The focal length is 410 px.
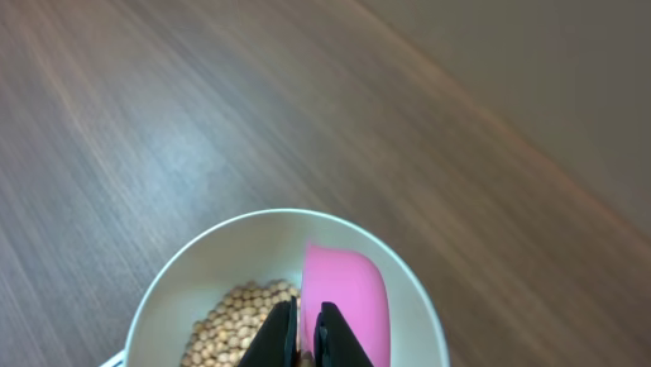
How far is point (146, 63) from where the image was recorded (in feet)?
1.42

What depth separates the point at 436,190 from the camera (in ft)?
1.32

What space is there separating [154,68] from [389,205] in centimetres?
28.9

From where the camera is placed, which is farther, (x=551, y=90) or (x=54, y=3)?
(x=54, y=3)

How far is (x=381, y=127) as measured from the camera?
43.4 centimetres

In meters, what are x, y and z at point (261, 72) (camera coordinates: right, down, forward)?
(-0.072, -0.123, 0.450)

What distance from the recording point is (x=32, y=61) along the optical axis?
1.359 ft

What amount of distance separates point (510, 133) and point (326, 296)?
412 millimetres

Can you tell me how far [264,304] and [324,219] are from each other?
7.8cm

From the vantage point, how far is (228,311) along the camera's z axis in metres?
0.28

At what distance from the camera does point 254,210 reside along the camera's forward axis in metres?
0.36

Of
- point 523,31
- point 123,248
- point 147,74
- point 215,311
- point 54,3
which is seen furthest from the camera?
point 54,3

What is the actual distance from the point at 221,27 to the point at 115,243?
0.927 feet

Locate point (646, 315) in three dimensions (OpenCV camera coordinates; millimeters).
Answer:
(277, 114, 367)

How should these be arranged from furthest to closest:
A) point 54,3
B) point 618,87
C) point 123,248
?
point 54,3
point 618,87
point 123,248

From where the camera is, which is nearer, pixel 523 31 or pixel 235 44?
pixel 523 31

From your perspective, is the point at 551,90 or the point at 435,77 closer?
the point at 551,90

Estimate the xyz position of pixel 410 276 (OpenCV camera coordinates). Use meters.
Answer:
(0.049, 0.054, 0.243)

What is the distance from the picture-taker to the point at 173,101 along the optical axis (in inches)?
16.27

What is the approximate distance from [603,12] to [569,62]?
0.05 metres

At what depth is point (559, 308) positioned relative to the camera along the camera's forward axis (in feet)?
1.18

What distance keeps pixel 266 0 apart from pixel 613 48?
1.239 ft

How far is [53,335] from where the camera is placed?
292 mm
